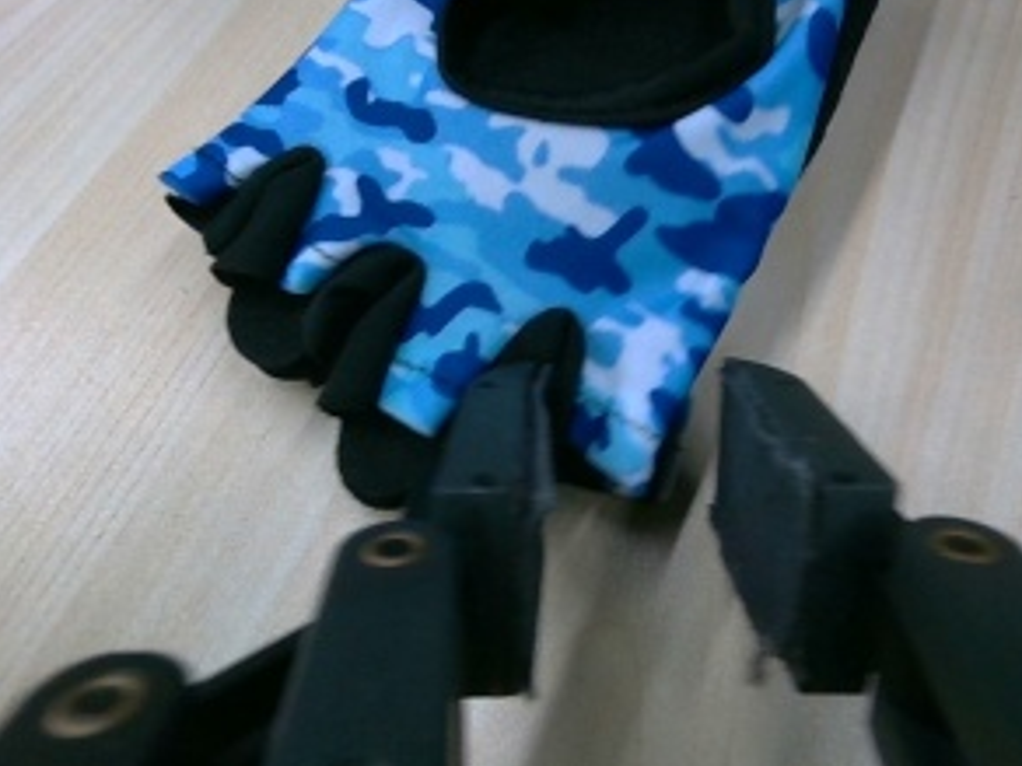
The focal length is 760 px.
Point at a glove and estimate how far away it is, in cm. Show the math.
Position in the image: (491, 194)
Opposite edges: (194, 227), (771, 227)
Span in pixels = 771 - 194 = 577 px
Real span ≈ 9.0 cm
Depth = focal length × real span / span in pixels = 760 × 9.0 / 577 = 11.9 cm
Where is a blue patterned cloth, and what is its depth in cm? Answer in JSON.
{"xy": [603, 222], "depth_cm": 10.8}
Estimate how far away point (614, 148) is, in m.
0.108
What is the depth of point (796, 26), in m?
0.107
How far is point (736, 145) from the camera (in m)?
0.106
